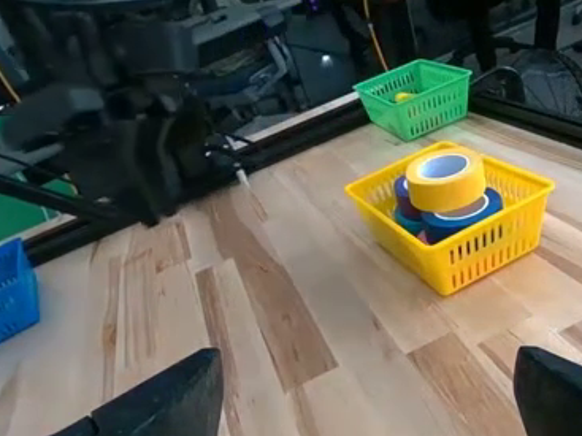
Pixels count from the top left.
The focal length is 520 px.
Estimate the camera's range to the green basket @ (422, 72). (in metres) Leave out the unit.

0.751

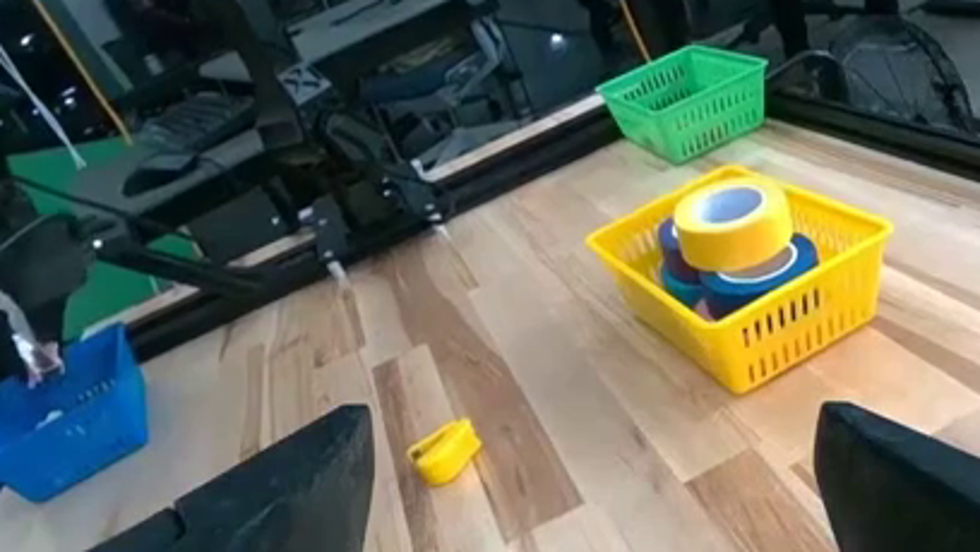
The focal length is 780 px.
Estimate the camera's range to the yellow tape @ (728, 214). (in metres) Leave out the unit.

0.429

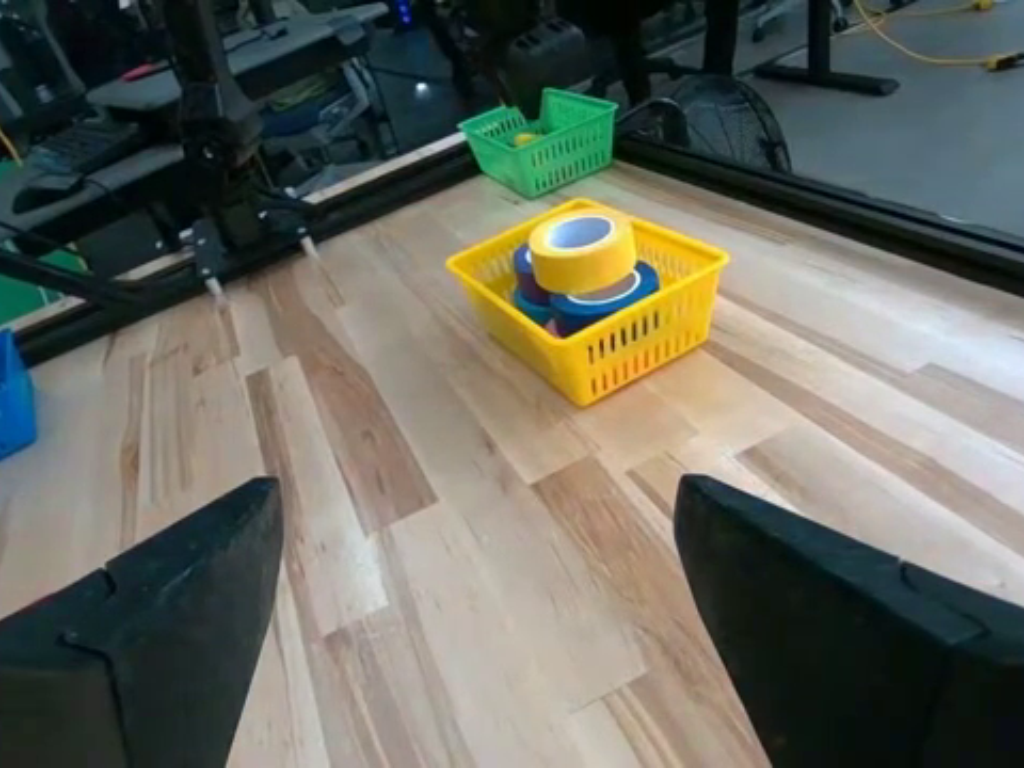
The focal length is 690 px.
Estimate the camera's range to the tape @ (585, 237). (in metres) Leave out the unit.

0.412

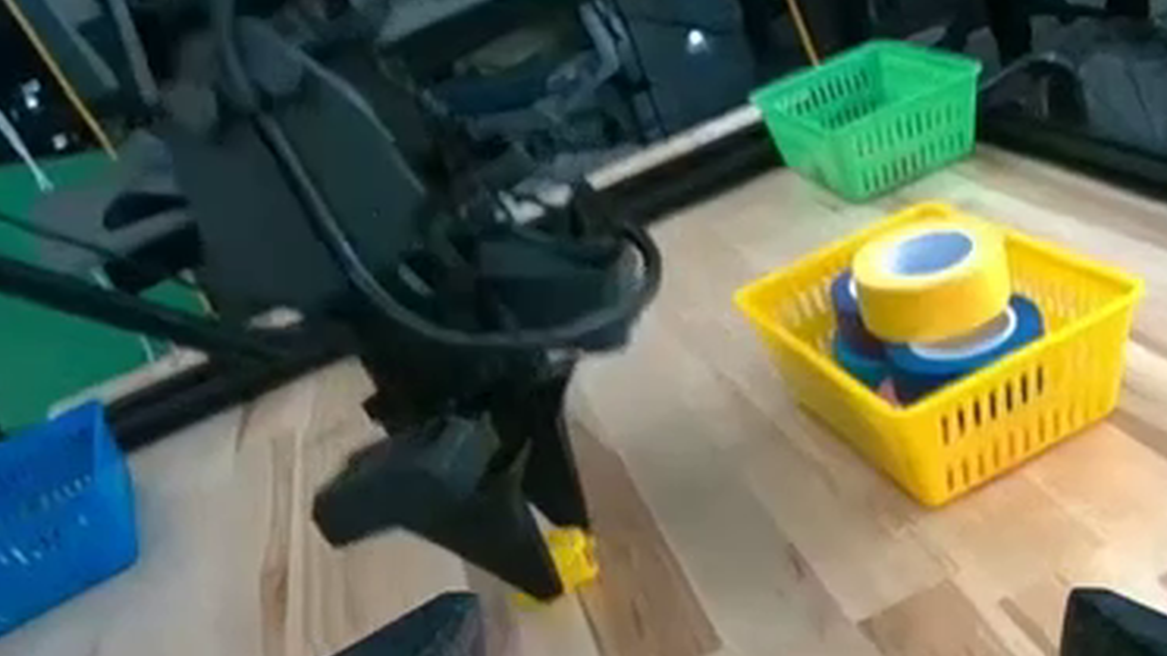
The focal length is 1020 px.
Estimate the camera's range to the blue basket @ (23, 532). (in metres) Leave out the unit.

0.546

